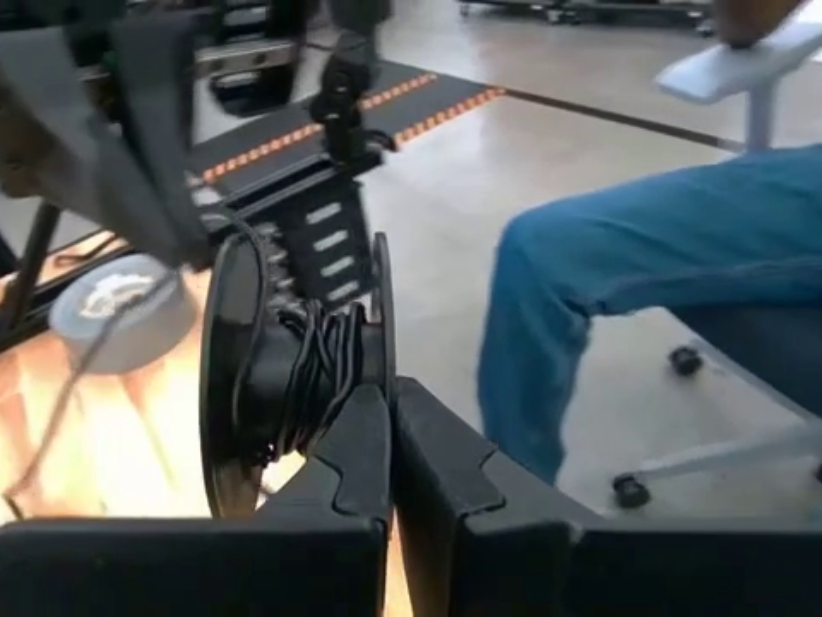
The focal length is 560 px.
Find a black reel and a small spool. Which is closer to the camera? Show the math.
Black reel: pixel (268, 419), depth ≈ 12.4 cm
Small spool: pixel (153, 326), depth ≈ 53.4 cm
Depths: 12.4 < 53.4
Closer: black reel
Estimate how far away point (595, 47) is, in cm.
288.4
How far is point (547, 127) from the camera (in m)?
2.33
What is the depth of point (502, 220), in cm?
188.6
